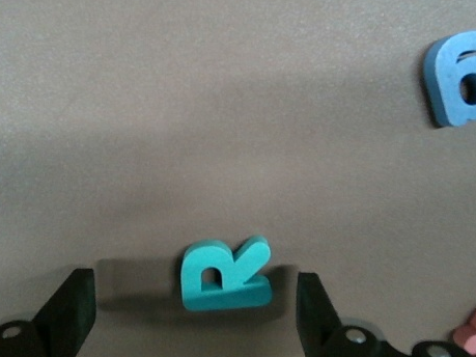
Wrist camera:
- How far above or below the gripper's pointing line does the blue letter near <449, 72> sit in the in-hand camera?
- up: 9.0 cm
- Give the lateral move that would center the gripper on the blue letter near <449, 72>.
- right: 9.3 cm
